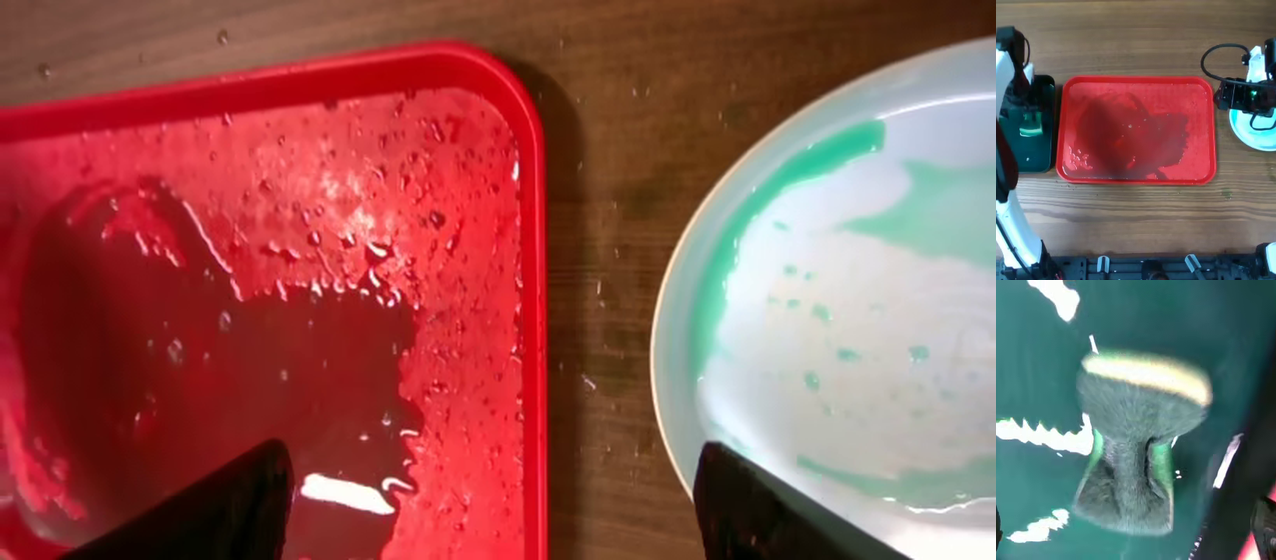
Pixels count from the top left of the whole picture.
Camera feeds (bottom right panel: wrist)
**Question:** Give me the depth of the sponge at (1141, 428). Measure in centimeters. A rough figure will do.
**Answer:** 10 cm or so.

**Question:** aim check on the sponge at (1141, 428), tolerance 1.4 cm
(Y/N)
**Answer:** N

